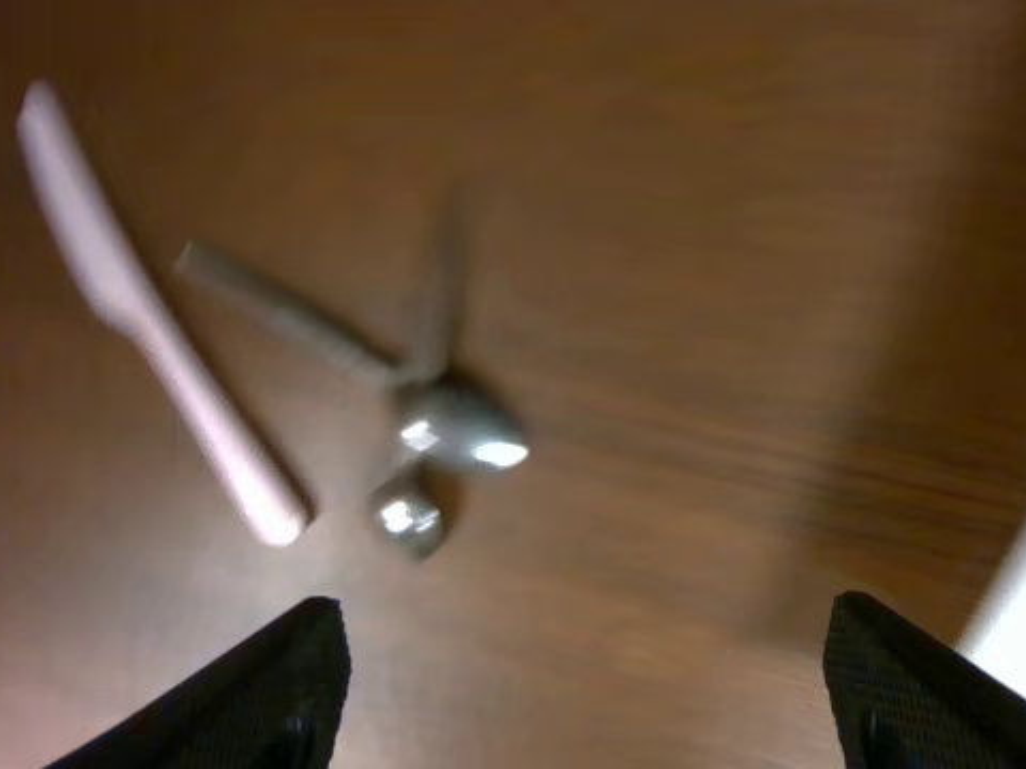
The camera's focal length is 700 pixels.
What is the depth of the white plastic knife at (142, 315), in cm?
24.0
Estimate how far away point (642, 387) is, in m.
0.22
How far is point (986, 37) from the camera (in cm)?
17.0
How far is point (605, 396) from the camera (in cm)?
22.3
